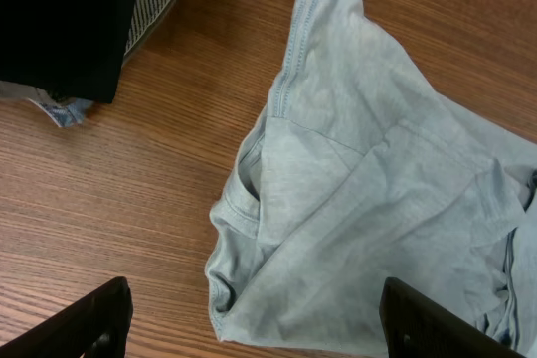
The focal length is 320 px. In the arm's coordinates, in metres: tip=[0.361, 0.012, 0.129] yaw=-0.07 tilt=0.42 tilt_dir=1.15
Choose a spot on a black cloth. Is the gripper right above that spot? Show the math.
Black cloth: pixel (47, 45)
Going straight down, the gripper lands at: (230, 218)
Error right in the image ≈ -0.069 m
Error up in the image ≈ 0.078 m
Image right, in the arm's axes = (cos(yaw), sin(yaw)) = (cos(-0.07), sin(-0.07)) = (0.998, -0.070)
Image up, in the arm's axes = (-sin(yaw), cos(yaw)) = (0.070, 0.998)
Move = error right × image right + error up × image up = -0.069 × (0.998, -0.070) + 0.078 × (0.070, 0.998) = (-0.063, 0.083) m
Goal = tip + move = (0.361, 0.012) + (-0.063, 0.083) = (0.298, 0.095) m
Length of the move = √((-0.063)² + 0.083²) = 0.104 m
Lined up (within 0.02 m)? 0.104 ≥ 0.02, so no
